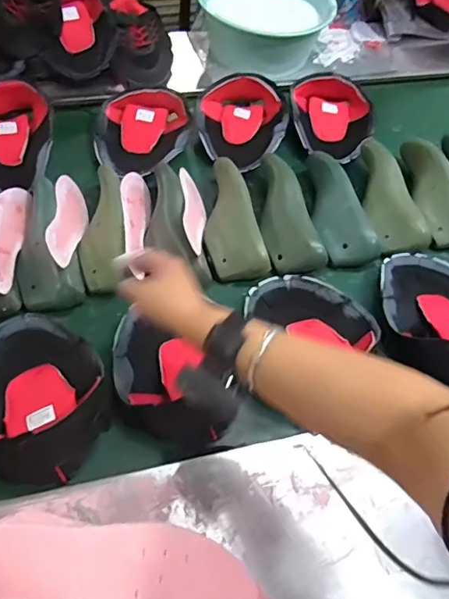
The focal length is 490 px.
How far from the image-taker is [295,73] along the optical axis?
119.0cm

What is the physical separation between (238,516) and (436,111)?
1.15 metres

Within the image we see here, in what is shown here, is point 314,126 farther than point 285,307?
Yes

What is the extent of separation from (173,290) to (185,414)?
227 mm

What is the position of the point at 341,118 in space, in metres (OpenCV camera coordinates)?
(0.250, -0.389, 1.051)

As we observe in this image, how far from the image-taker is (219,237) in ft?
2.64

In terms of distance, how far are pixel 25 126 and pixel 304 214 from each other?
561 millimetres

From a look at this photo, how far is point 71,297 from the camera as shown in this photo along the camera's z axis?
2.349ft

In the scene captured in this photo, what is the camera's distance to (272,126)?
0.98 metres

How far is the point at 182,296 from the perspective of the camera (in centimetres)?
50.3

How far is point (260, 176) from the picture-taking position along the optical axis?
0.95 m

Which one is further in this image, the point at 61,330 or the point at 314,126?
the point at 314,126

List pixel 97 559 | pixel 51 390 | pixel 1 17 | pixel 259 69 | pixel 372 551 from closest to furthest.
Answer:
pixel 97 559 → pixel 372 551 → pixel 51 390 → pixel 1 17 → pixel 259 69

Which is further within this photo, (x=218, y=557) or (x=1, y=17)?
(x=1, y=17)

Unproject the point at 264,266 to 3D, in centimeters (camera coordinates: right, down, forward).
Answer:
(6.4, -5.2, 77.8)

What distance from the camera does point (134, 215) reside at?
794mm

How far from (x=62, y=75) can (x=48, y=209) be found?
411mm

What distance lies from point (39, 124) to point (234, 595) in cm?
86.4

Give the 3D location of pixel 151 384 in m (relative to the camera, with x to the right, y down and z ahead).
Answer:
(-0.098, 0.114, 0.654)

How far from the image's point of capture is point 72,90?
1032 mm

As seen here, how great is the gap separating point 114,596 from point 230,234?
1.759 feet

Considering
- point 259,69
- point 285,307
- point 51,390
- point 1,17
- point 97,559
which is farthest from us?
point 259,69

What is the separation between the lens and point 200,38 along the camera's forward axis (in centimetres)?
117.1
